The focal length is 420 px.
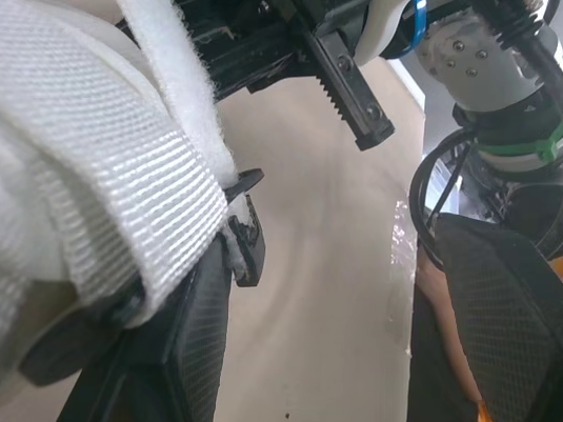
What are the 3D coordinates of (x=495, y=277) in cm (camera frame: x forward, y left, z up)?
(6.9, -3.7, -1.1)

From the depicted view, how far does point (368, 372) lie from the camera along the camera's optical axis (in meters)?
0.21

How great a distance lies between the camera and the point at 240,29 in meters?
0.14

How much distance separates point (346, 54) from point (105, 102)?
0.327ft

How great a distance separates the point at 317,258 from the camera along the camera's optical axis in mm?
229

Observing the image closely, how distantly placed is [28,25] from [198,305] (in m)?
0.05

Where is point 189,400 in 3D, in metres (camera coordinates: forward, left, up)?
(0.064, 0.014, -0.029)

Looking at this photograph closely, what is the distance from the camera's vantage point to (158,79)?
0.262 feet

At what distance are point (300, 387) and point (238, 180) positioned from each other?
109mm

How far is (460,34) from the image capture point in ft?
0.62

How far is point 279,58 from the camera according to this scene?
140mm

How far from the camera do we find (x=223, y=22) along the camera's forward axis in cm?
13.8

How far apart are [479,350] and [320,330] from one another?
129 mm

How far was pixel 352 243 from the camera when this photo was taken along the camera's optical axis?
266mm

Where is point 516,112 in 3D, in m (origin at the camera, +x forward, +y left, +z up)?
(0.211, -0.124, 0.052)

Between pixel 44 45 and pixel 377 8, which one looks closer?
pixel 44 45

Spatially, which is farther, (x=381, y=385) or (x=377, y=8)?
(x=381, y=385)

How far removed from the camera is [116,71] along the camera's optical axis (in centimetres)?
7.1

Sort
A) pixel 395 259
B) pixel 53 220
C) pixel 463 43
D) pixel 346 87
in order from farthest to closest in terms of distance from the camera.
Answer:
pixel 395 259
pixel 463 43
pixel 346 87
pixel 53 220

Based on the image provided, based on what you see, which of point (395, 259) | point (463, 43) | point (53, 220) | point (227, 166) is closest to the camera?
point (53, 220)

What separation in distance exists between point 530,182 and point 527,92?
75mm

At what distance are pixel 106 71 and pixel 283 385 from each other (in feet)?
0.45
